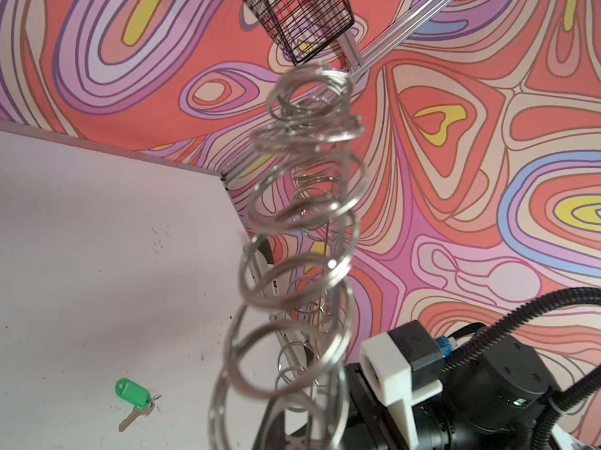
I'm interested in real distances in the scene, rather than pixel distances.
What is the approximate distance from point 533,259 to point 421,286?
8.90 inches

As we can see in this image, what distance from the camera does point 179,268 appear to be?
0.596 meters

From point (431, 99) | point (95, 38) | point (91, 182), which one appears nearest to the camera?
point (95, 38)

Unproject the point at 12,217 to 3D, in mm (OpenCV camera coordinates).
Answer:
(-360, -8, 404)

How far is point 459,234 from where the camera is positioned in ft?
2.425

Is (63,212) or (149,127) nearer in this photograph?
(63,212)

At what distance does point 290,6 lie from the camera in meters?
0.566

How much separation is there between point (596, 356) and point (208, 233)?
817 millimetres

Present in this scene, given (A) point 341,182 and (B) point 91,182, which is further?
(B) point 91,182

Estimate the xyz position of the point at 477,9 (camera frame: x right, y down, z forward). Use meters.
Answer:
(0.388, -0.441, 0.740)

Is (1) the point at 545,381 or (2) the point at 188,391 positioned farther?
(2) the point at 188,391

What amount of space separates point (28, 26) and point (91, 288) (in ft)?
1.048

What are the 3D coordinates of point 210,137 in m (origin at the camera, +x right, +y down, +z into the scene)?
(-0.218, -0.198, 0.796)

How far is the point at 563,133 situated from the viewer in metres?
0.668

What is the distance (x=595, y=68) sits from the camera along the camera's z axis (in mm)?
651

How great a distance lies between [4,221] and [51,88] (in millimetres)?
207

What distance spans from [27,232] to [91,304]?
0.374ft

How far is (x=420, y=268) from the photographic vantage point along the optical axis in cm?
77.0

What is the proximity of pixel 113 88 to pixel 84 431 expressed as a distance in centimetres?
47.4

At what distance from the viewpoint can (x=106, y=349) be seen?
41.3cm

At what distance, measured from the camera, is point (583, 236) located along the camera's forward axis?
2.139 feet

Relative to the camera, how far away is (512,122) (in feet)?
2.312

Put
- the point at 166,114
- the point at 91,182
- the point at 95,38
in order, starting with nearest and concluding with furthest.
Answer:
the point at 95,38 < the point at 91,182 < the point at 166,114
